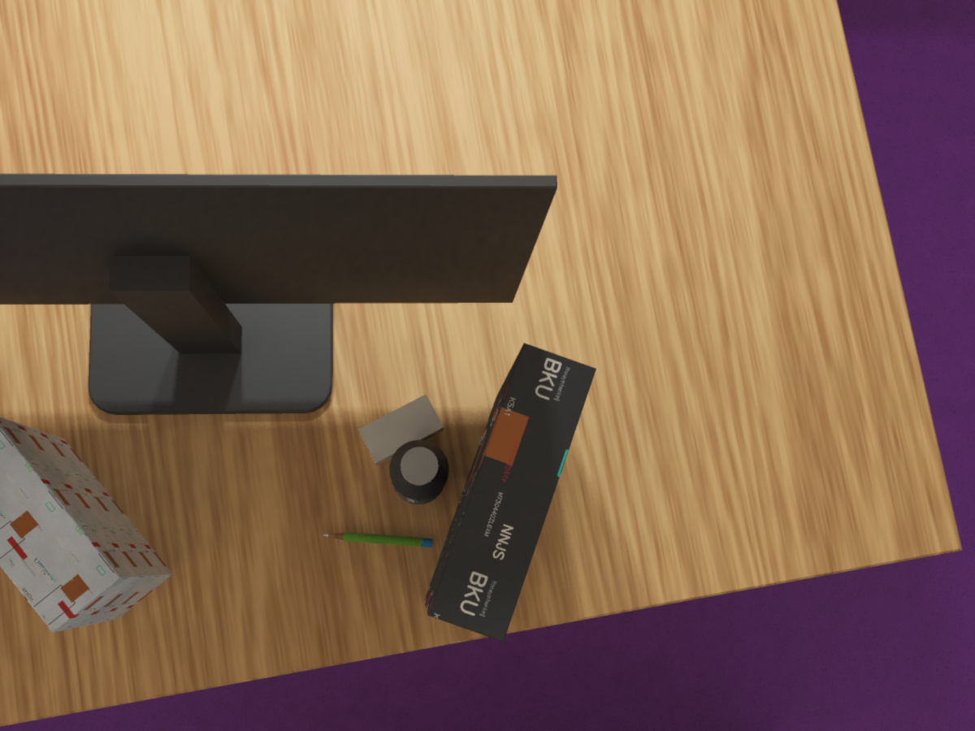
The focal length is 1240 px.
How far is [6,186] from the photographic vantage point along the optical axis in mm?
708

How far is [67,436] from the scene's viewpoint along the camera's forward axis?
112.0cm

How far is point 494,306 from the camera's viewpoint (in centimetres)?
116.2

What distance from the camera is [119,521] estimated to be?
3.489ft

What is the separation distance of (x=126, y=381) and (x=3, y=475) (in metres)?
0.221

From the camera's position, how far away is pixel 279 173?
3.836ft

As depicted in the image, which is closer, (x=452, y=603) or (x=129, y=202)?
(x=129, y=202)

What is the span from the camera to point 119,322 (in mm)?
1128

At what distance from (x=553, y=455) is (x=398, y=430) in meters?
0.288

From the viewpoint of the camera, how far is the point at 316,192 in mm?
728

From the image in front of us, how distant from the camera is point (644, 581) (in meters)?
1.131

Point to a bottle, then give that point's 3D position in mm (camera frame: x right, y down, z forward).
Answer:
[418,471], at (-55, 85, 990)

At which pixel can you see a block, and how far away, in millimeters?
(400, 428), 1107 millimeters

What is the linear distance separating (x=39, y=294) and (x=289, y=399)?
0.241 metres

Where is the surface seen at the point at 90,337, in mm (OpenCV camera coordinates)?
(-361, -25, 1126)

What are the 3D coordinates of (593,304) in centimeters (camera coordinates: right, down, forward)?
(10.0, -5.8, 116.8)

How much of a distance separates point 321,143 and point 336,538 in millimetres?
373

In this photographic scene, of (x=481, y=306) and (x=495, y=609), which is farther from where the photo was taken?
(x=481, y=306)

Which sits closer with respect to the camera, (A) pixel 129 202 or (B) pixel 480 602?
(A) pixel 129 202
